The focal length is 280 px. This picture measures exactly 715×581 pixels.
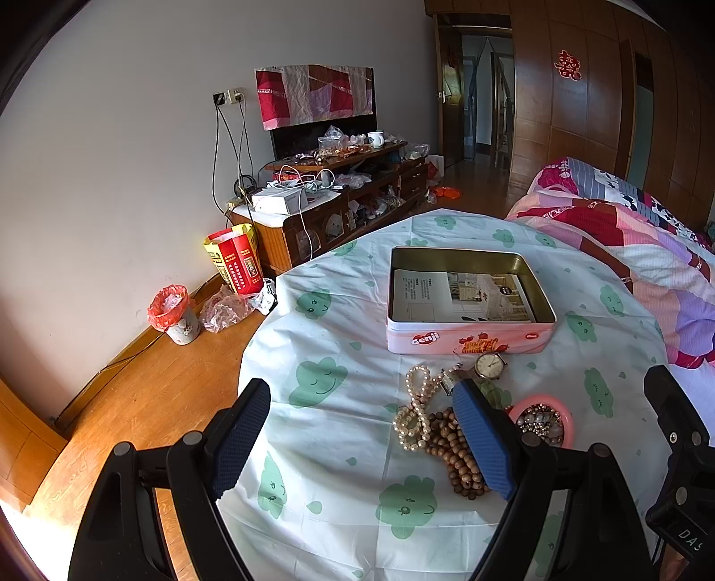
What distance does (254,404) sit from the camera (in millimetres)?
91

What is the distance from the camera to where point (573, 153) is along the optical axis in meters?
1.82

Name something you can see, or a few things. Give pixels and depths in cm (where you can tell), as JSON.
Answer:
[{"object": "pink bangle", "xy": [565, 415]}, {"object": "pearl necklace", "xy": [414, 413]}, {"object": "brown wooden bead string", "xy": [456, 455]}, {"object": "open pink tin", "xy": [469, 341], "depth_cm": 27.6}, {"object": "watch", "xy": [490, 364], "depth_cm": 26.6}, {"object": "cluttered TV cabinet", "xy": [322, 210], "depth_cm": 124.5}]

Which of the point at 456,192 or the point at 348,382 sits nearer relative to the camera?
the point at 348,382

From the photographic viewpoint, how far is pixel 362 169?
1612 millimetres

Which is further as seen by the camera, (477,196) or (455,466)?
(477,196)

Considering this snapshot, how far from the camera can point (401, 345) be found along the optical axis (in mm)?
290

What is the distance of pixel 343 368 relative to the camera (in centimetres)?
27.6

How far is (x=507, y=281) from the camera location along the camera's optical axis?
0.37 m

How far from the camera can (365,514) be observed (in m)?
0.16

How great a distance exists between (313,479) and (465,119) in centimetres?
448.3

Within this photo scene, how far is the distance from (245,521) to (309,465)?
9.4cm

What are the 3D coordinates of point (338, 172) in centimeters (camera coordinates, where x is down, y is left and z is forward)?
(-76.0, 12.6, 141.2)

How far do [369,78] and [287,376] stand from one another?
2019 millimetres

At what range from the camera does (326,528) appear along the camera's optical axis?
0.524 ft

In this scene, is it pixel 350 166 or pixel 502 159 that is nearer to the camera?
pixel 350 166

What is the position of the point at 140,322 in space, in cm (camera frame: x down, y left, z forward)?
(7.6, 115.4, 109.8)

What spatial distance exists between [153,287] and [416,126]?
2.62 metres
